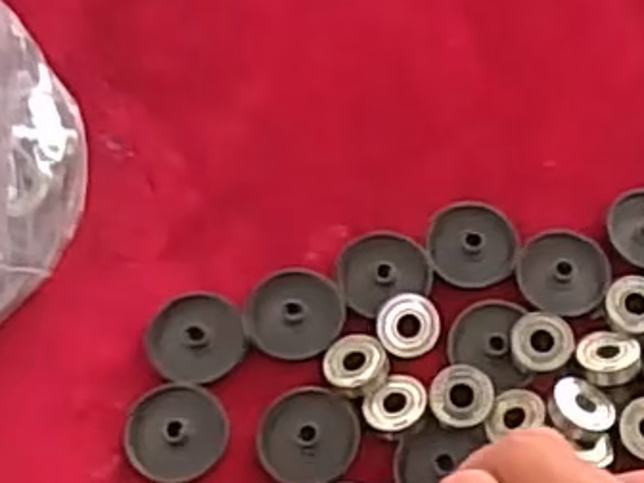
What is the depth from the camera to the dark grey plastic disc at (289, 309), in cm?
37.4
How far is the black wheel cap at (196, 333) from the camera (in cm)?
37.0
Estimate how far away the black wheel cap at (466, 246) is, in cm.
38.8
